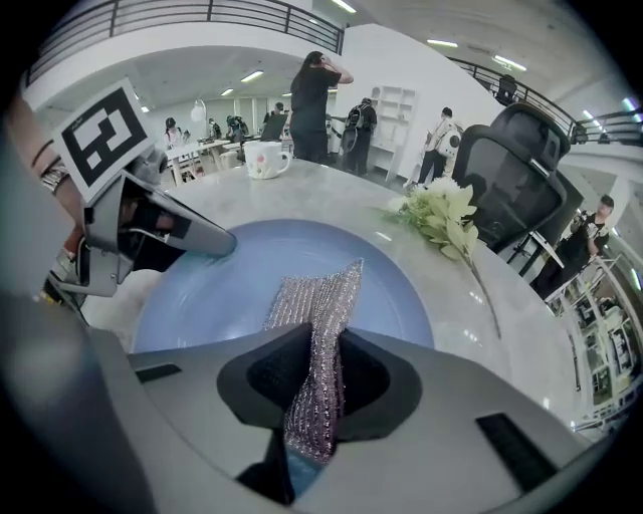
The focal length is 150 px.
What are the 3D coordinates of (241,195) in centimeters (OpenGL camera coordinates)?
(-18.1, 12.8, -30.7)

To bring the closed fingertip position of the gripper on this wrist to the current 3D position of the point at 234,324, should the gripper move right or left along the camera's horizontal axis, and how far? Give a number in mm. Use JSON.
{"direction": "left", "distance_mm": 74}

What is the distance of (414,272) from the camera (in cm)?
19.1

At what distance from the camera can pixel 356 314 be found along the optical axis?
141mm

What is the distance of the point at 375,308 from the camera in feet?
0.462

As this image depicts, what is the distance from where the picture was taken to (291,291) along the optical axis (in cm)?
14.7

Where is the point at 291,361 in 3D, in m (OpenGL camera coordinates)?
(-0.017, -0.062, -0.075)

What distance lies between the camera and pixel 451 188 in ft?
0.752

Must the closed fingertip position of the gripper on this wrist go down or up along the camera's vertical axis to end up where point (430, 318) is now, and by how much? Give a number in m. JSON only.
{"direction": "down", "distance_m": 0.023}

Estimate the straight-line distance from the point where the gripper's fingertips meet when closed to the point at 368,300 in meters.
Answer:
0.068

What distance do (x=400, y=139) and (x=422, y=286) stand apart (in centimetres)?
360.2

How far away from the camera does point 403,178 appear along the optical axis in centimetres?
289.0

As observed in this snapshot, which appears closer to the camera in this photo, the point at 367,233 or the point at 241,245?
the point at 241,245

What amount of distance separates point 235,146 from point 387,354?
3.169 meters

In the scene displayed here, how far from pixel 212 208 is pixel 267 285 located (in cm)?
23.2

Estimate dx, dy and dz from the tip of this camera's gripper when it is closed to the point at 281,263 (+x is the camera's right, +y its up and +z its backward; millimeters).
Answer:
(-41, 40, -68)

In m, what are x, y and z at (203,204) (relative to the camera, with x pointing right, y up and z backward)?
(-0.257, 0.104, -0.273)

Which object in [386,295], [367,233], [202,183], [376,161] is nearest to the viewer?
[386,295]

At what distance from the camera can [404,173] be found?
2.788 m

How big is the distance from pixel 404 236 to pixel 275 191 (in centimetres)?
28.6

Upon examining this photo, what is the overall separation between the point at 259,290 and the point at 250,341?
86mm

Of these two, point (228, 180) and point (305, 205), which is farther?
point (228, 180)

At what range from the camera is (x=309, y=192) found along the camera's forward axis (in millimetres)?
335

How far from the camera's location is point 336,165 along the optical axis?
3017 mm

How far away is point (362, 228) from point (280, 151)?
0.303 metres

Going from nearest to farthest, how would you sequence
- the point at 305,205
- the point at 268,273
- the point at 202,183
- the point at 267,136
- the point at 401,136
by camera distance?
the point at 268,273, the point at 305,205, the point at 202,183, the point at 267,136, the point at 401,136
